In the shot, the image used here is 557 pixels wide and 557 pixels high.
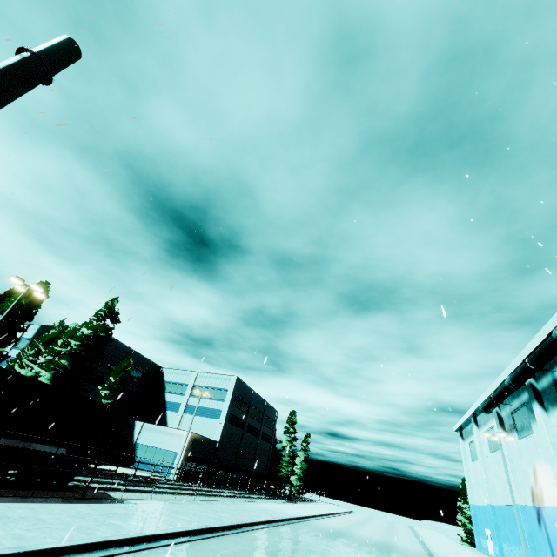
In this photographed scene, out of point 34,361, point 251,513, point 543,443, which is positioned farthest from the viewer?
point 34,361

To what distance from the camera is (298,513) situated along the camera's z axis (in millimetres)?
29844

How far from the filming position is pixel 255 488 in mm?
52656

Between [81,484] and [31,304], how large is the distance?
75.4 ft

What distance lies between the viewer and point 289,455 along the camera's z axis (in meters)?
76.1

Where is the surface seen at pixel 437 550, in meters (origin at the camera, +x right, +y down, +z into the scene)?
(15.01, 25.70, 26.31)

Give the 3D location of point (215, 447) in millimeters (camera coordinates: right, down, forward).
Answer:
(-9402, 25224, 41500)

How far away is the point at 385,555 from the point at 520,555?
21112mm

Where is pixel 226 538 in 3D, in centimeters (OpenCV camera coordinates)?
(-255, 1279, 1371)

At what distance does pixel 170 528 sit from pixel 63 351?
2082 centimetres

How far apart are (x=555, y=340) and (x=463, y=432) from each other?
3752 centimetres

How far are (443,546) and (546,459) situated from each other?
17.9 m

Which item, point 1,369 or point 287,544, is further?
point 287,544

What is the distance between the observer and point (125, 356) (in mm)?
45812

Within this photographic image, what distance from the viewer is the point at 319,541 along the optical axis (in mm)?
18516

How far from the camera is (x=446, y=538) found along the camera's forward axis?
4497 centimetres

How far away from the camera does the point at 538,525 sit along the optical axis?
24.6 meters

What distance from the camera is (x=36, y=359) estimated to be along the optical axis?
1204 inches

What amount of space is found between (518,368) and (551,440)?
5483 mm

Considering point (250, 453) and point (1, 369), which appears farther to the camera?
point (250, 453)

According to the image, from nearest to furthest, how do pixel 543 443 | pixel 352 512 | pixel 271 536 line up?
1. pixel 271 536
2. pixel 543 443
3. pixel 352 512

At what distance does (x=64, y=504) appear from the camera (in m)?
11.6

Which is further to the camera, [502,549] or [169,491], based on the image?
[502,549]
